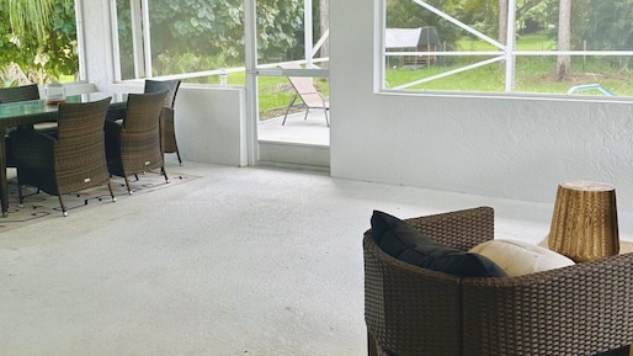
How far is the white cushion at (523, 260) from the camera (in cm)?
224.2
